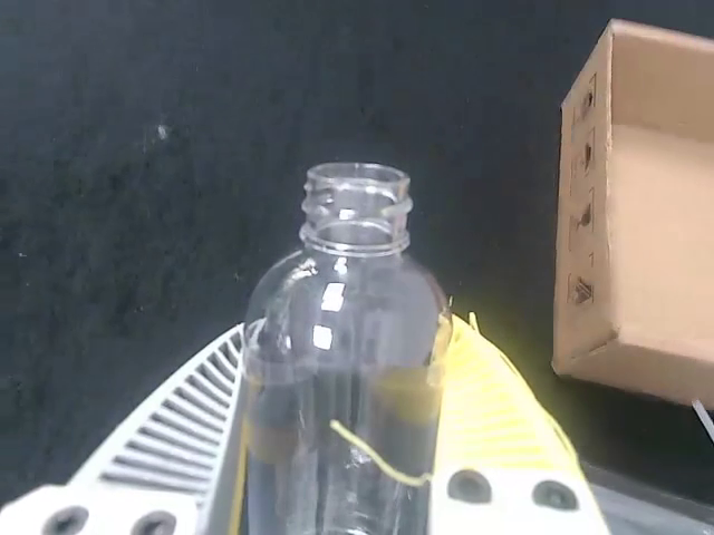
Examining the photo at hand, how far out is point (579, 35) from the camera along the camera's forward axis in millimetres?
352

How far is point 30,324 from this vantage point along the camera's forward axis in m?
0.24

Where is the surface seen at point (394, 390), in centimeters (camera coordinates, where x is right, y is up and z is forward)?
(0.9, -2.4, 9.5)

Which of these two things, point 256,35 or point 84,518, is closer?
point 84,518

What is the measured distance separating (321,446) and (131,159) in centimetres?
24.3

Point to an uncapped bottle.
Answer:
(345,280)

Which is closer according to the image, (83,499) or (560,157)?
(83,499)

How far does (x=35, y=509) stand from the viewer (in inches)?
2.80

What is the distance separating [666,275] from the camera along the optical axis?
26.9 centimetres

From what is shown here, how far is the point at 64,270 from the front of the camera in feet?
0.83

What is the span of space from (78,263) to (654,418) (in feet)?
0.92

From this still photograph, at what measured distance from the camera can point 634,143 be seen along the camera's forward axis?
0.31 metres

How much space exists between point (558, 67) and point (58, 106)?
31.5cm

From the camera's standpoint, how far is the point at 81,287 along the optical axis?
24.9 centimetres

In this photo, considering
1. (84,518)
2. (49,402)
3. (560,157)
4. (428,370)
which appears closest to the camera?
(84,518)

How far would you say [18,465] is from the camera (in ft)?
0.68

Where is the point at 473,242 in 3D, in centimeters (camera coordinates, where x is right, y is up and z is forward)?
(6.8, 1.0, 26.8)

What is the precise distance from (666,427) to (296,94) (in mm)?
264
